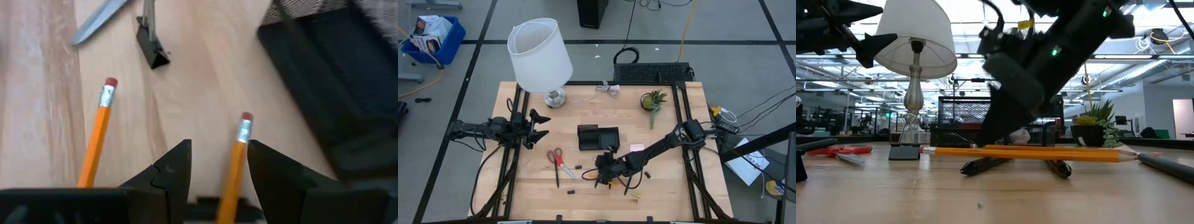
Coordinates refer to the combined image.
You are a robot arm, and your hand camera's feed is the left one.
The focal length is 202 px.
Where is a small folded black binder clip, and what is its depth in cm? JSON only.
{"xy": [152, 50], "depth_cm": 13.4}
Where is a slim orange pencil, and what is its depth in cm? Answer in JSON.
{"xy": [233, 164], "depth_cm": 11.7}
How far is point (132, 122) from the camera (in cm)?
12.9
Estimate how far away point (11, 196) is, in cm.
3.5
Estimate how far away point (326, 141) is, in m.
0.128
